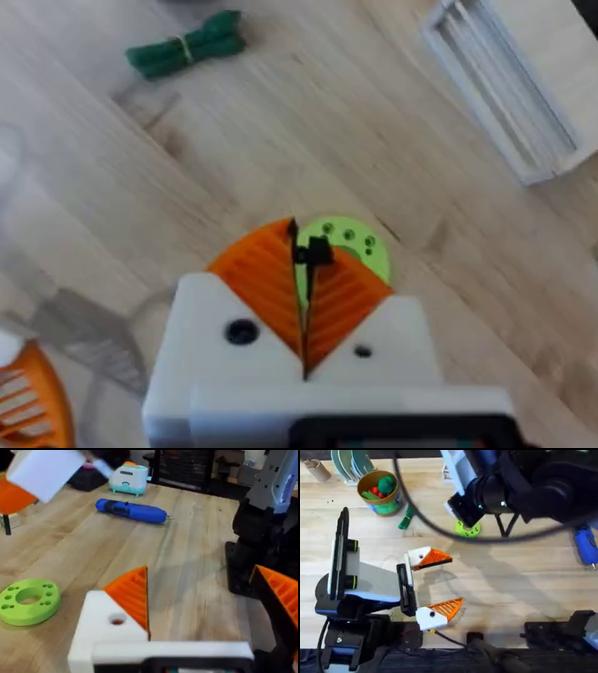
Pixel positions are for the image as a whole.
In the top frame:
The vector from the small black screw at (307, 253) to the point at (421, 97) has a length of 30.4cm.
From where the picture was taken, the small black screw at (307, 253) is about 18.7cm away.
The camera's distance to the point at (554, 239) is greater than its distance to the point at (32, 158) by 8.0cm.
